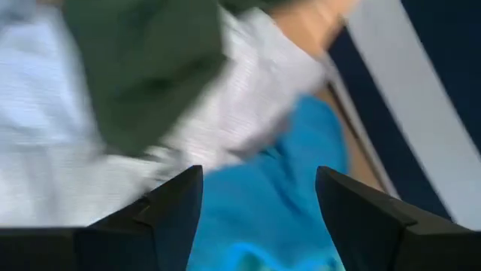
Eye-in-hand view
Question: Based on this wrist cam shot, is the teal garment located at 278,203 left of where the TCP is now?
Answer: No

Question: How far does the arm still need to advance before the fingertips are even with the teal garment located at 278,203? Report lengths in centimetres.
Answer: 8.3 centimetres

